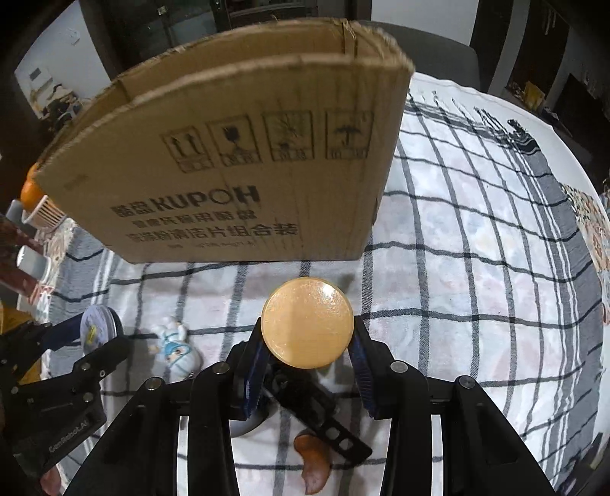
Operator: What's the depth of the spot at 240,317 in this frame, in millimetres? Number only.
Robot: 175
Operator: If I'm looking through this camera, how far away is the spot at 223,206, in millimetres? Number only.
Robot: 116
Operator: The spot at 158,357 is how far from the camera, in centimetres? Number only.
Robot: 16.3
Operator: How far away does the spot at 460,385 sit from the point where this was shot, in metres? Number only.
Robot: 0.060
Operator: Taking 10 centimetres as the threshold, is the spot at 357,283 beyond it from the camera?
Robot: yes
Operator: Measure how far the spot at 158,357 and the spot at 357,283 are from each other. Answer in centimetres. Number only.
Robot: 18.3
